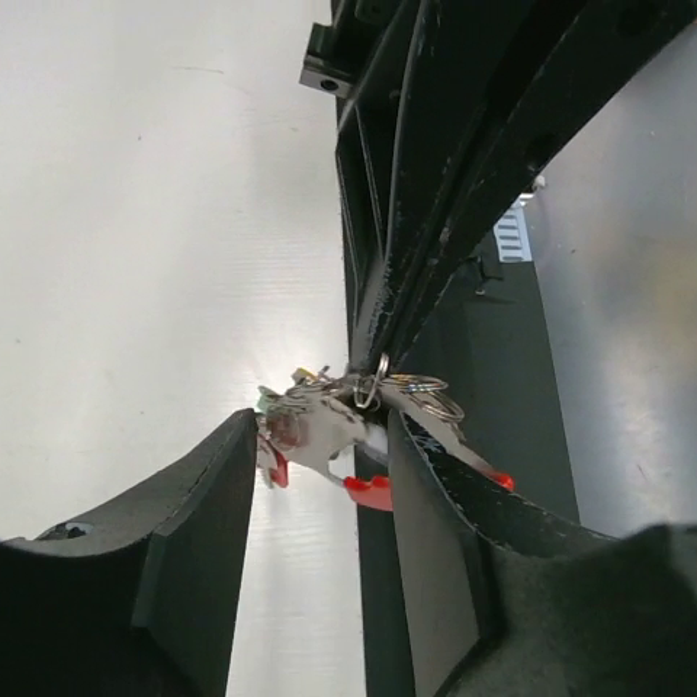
Along the gripper's pointing direction, the keys at (x=321, y=418) lies ahead of the fingertips by 31 mm.
